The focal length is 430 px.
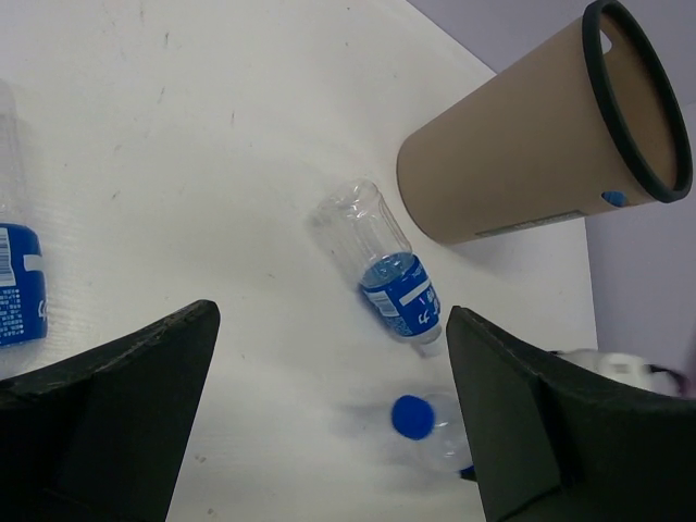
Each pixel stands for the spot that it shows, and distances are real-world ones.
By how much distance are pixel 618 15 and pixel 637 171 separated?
0.581ft

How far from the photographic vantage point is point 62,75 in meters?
0.32

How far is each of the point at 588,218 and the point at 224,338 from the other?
81.9 centimetres

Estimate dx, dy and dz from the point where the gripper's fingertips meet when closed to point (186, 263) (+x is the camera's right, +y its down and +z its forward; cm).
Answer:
(-12.6, -1.8, 20.0)

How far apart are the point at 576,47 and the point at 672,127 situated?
186 mm

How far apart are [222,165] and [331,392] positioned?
0.768 feet

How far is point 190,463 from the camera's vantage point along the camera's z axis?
0.32m

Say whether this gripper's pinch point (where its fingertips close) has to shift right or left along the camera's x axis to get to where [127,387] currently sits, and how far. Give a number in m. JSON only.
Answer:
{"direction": "left", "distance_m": 0.041}

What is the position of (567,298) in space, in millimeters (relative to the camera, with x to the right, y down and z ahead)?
(381, 58, 739)

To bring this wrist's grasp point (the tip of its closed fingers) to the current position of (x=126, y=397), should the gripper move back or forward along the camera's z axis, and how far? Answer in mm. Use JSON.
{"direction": "back", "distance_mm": 59}

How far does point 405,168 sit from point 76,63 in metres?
0.34

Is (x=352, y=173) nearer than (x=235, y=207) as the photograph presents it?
No

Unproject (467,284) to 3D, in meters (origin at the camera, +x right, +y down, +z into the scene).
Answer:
(0.159, 0.026, 0.571)

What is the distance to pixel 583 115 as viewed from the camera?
1.118 ft

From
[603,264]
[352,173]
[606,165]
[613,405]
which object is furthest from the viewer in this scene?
[603,264]

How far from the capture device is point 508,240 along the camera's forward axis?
2.160ft

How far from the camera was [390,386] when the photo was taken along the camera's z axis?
17.97 inches

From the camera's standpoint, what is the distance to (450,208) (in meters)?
0.48

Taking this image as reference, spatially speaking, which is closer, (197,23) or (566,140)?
(566,140)

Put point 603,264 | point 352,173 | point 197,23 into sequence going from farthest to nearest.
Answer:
1. point 603,264
2. point 352,173
3. point 197,23

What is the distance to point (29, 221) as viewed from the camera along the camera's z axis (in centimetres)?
28.8

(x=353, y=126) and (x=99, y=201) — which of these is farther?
(x=353, y=126)

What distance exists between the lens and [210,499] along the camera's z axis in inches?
12.78

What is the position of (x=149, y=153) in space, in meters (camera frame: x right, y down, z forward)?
(-0.162, -0.091, 0.347)

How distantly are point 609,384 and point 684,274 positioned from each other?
841mm

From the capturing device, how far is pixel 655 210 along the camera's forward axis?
79.0 centimetres

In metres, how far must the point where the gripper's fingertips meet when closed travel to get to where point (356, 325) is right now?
0.30
